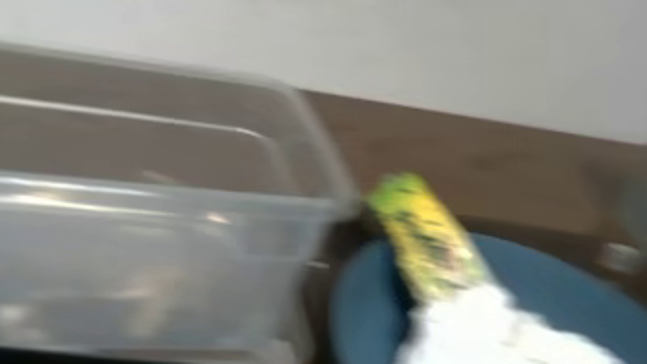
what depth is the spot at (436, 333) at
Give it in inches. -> 12.9 in or so.
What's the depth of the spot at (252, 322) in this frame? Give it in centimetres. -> The depth is 30.0 cm.
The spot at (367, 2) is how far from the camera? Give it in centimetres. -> The depth is 60.4 cm.
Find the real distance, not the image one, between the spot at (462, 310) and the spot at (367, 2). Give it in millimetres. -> It comes to 352 mm.
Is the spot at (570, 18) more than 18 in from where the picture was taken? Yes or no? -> yes
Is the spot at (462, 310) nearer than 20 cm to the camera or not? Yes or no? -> no
